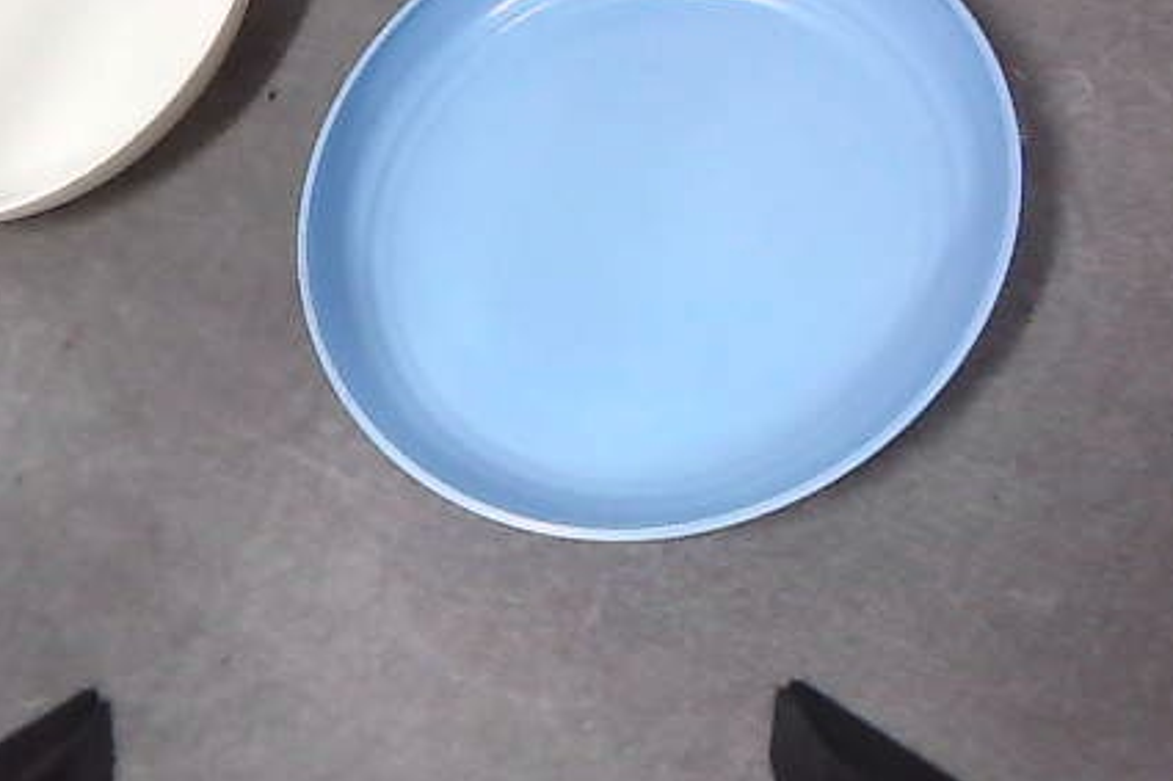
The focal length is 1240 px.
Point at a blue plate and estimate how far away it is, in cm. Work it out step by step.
Pixel: (661, 197)
Opposite edges: (330, 377), (989, 47)
Span in pixels = √((989 − 330)² + (377 − 47)²) = 737 px
Physical span ≈ 19.9 cm
Distance = focal length × physical span ÷ span in pixels = 1240 × 19.9 ÷ 737 = 33.5 cm
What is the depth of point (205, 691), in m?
0.372
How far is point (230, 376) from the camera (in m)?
0.401
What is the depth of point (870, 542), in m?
0.328
